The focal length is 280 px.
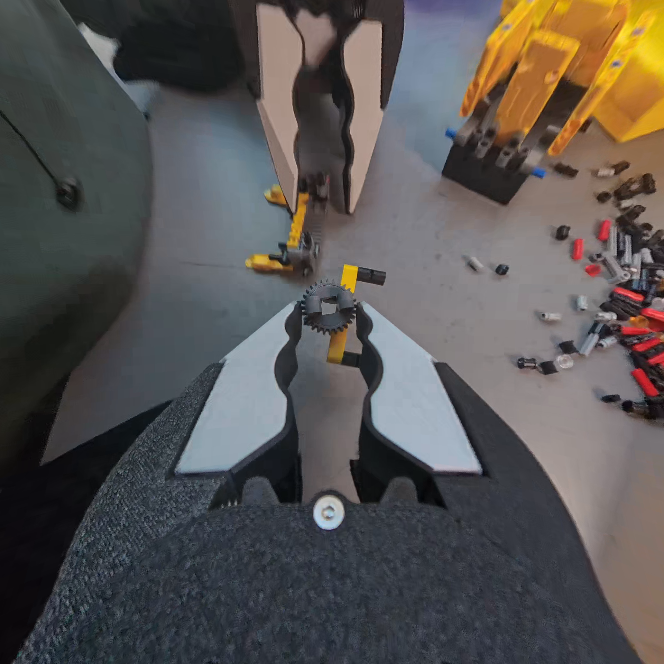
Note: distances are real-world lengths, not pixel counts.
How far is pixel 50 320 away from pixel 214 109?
0.232 metres

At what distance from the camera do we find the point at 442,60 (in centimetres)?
26.4

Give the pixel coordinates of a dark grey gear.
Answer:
(329, 309)

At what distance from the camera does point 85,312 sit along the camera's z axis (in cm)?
18.7

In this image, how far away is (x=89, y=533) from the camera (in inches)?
2.05

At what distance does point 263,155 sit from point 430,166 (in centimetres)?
14.3

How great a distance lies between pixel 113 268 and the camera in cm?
19.6

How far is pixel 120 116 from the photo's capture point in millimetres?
232

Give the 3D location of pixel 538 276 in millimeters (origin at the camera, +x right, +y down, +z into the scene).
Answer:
(144, -38, 194)

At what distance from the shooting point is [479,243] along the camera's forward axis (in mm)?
205

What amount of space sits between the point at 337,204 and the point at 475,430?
0.201 meters

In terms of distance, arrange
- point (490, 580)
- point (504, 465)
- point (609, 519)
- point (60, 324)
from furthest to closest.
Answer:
1. point (60, 324)
2. point (609, 519)
3. point (504, 465)
4. point (490, 580)

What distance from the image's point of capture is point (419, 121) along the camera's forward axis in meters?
0.244

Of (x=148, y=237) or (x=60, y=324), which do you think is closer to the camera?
(x=60, y=324)

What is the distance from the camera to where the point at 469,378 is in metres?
0.176

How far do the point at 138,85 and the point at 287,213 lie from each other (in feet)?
0.792

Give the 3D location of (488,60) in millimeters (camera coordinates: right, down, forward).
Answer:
(93, -162, 166)

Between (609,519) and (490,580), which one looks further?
(609,519)
